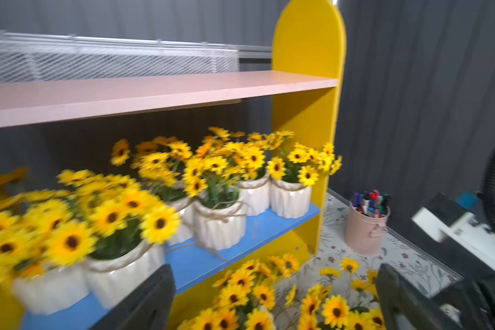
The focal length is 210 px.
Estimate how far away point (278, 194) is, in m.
0.431
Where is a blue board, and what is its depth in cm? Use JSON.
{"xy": [60, 327], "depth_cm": 26.4}
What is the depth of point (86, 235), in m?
0.198
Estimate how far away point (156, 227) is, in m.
0.227
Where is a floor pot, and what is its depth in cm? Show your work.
Location: (289, 194)
Edges: (270, 197), (309, 202)
Size in pixels = √((309 - 270)² + (202 - 197)²) = 39 px
Real size ≈ 8.4 cm
Distance from the camera = focal length × real size / size in pixels = 210 × 8.4 / 39 = 45.2 cm
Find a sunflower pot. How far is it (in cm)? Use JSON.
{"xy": [115, 276], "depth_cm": 26.2}
